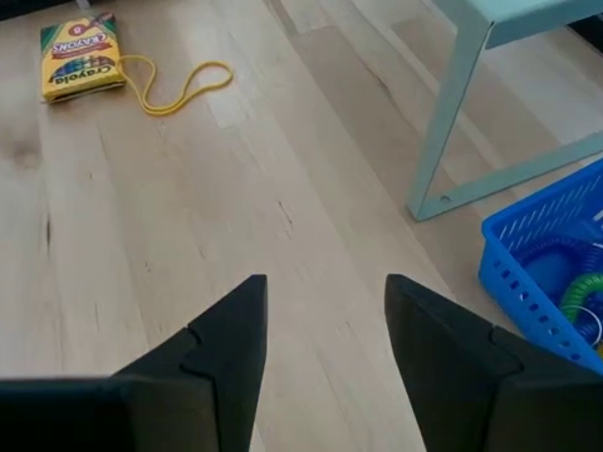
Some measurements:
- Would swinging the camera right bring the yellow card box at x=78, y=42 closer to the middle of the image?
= no
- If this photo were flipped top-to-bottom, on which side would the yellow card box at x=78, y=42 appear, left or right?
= left
